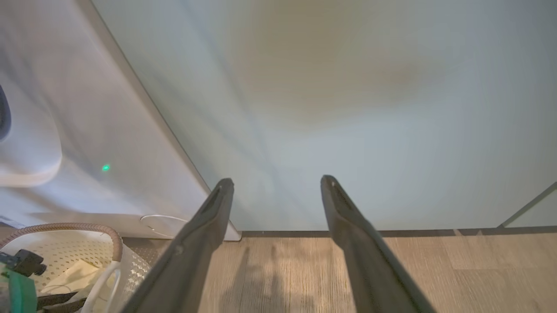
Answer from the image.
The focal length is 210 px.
the pale green cabinet at (348, 109) range from camera:
0.17 meters
farther one between the point at (196, 257) and the white washing machine at (87, 143):
The white washing machine at (87, 143)
sensor-to-point at (414, 237) distance:
0.41 meters
